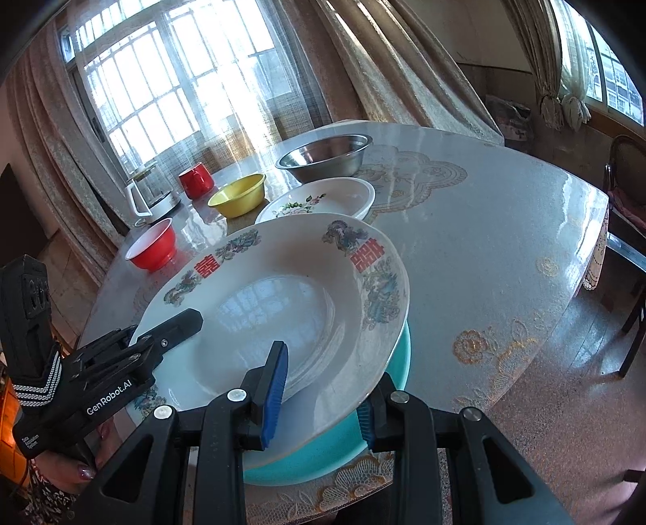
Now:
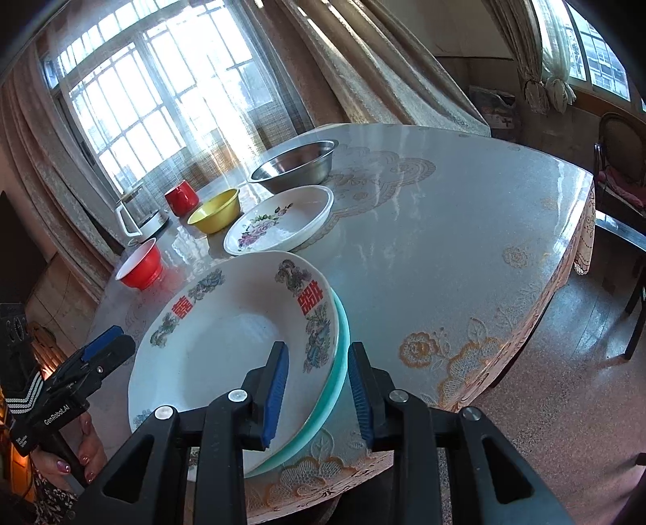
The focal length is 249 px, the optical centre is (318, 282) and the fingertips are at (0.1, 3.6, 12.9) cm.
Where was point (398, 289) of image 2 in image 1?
[446, 288]
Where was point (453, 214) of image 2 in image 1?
[488, 221]
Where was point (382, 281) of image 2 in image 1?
[430, 280]
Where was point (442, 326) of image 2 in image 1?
[490, 326]
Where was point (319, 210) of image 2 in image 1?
[362, 203]
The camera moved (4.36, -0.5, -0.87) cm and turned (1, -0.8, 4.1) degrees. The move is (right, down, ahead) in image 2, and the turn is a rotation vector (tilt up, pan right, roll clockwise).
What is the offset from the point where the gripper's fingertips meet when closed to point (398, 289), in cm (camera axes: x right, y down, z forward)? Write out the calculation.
In image 1: (446, 288)
Lens distortion: too large to triangulate
Depth by eye ≈ 19.2 cm
Right of the camera ≈ 6.4 cm
Down from the camera ≈ 0.5 cm
Offset = (right, down, depth) − fingertips = (6.4, 0.5, 19.2) − (0.1, 3.6, 12.9) = (6.3, -3.1, 6.3) cm
Would the fingertips close on that exact spot? no
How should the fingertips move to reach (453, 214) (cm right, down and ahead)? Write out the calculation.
In image 1: (488, 221)
Lens distortion: too large to triangulate
Depth by eye ≈ 22.9 cm
Right of the camera ≈ 14.3 cm
Down from the camera ≈ -7.2 cm
Offset = (right, down, depth) − fingertips = (14.3, -7.2, 22.9) − (0.1, 3.6, 12.9) = (14.2, -10.8, 10.0) cm
Would the fingertips close on that exact spot? no
